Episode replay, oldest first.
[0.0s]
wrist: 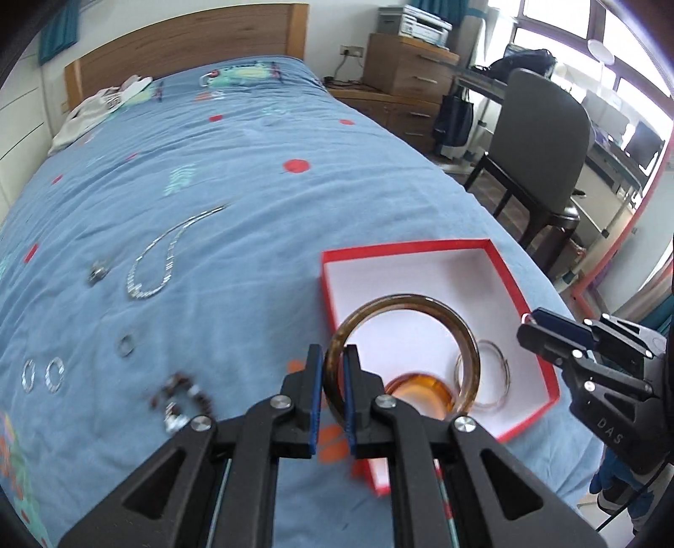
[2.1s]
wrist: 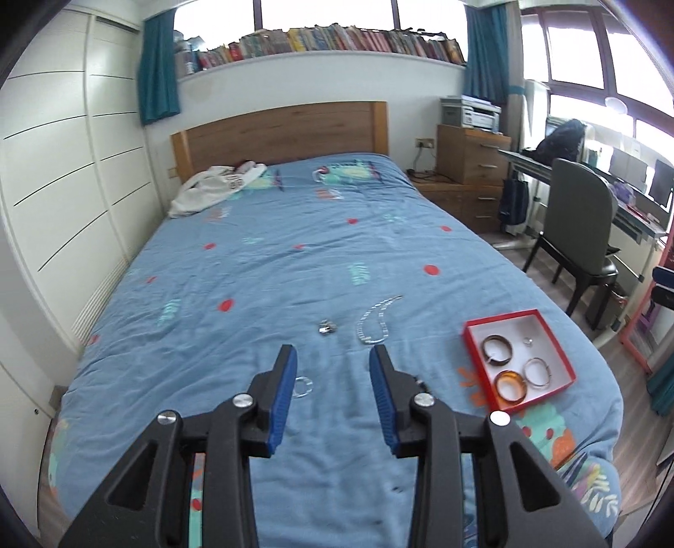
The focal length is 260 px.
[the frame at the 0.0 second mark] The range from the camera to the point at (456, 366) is 22.0 centimetres.
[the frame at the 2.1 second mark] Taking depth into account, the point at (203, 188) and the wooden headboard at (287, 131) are 70.1 centimetres apart.
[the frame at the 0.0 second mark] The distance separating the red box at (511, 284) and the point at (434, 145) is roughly 183.1 centimetres.
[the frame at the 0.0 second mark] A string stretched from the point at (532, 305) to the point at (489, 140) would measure 165.5 centimetres.
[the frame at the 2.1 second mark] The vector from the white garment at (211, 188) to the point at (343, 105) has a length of 106.1 centimetres.
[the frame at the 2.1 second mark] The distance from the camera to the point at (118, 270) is 109.3 centimetres.
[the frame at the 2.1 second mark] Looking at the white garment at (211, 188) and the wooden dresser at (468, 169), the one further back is the wooden dresser.
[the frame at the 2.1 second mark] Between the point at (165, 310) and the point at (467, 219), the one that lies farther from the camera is the point at (467, 219).
